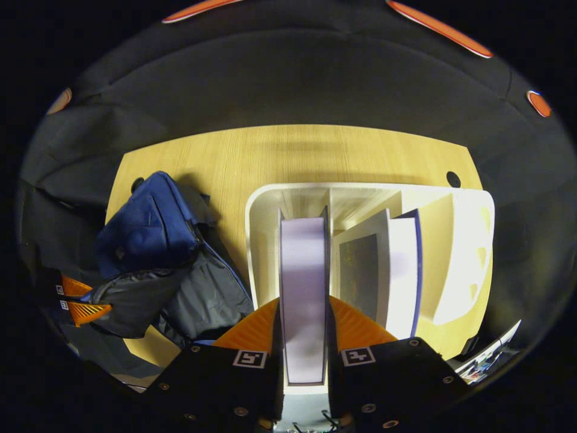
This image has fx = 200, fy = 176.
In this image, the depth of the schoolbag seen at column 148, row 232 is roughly 10.5 in.
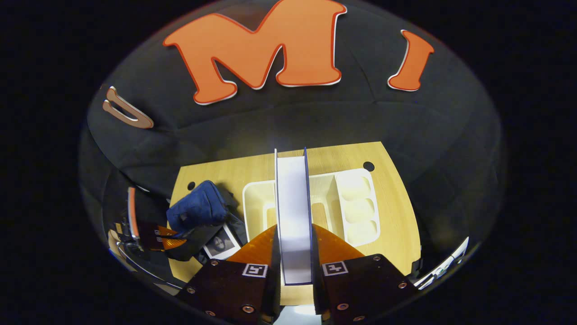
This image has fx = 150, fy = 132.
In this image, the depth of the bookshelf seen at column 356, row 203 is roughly 12.9 in.
